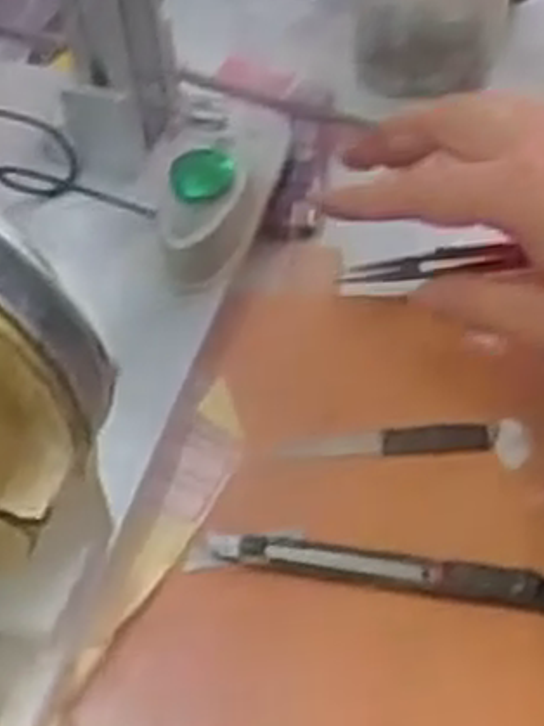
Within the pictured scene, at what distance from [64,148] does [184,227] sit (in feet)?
0.255

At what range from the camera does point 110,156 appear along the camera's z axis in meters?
0.545

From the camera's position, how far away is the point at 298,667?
436mm

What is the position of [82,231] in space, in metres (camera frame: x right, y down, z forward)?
(-0.070, -0.049, 0.515)

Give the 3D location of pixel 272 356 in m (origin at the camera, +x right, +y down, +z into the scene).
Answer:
(0.001, -0.003, 0.502)

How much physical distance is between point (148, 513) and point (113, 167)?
149 millimetres

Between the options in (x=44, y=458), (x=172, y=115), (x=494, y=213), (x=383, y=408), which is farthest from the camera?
(x=172, y=115)

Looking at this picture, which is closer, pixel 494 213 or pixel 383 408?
pixel 494 213

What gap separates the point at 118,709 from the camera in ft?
1.416

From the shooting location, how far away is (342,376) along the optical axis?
49.6 cm

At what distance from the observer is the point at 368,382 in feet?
1.617

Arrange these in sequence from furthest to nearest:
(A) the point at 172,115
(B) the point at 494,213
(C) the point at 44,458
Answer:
(A) the point at 172,115 > (B) the point at 494,213 > (C) the point at 44,458

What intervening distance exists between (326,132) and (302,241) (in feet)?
0.173

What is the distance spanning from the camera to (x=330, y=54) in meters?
0.596

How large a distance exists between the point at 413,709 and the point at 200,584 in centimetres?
8.2

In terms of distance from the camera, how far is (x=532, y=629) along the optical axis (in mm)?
436

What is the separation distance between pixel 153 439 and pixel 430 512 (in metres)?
0.099

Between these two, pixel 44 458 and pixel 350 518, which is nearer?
pixel 44 458

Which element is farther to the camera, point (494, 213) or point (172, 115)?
point (172, 115)

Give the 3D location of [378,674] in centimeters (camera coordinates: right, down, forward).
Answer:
(3.4, 9.8, 43.2)

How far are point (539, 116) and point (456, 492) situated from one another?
0.133 metres

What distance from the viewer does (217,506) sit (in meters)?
0.468

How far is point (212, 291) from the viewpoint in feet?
1.625
